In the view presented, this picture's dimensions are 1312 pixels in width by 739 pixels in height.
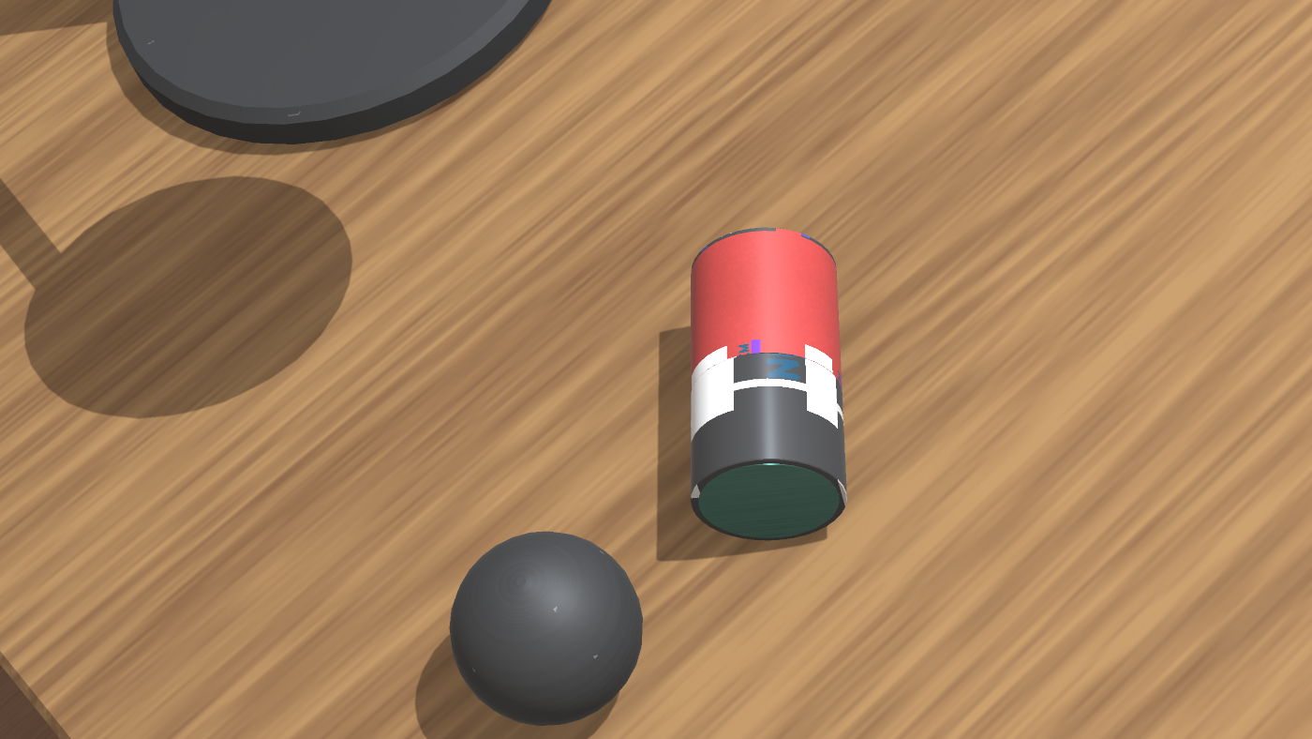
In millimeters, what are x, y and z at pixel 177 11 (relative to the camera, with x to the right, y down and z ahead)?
(-129, -97, 592)

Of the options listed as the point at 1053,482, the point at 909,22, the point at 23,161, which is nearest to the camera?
the point at 1053,482

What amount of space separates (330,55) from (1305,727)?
11.69 inches

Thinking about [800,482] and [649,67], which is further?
[649,67]

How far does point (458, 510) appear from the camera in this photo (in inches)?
19.59

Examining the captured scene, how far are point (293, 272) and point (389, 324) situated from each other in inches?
1.31

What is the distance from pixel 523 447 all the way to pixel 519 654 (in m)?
0.08

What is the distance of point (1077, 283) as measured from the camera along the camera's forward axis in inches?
19.54

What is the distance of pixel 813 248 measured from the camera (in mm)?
484

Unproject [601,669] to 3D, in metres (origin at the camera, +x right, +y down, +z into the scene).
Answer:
(-0.011, 0.060, 0.437)

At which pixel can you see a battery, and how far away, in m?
(766, 386), 0.458 m

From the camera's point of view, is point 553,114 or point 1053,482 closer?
point 1053,482

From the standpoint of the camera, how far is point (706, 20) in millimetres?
568

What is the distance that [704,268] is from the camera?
0.48 m

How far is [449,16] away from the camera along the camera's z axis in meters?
0.57

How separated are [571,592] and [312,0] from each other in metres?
0.22

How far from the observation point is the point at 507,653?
43.3 cm

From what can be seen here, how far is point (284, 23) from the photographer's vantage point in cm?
58.1
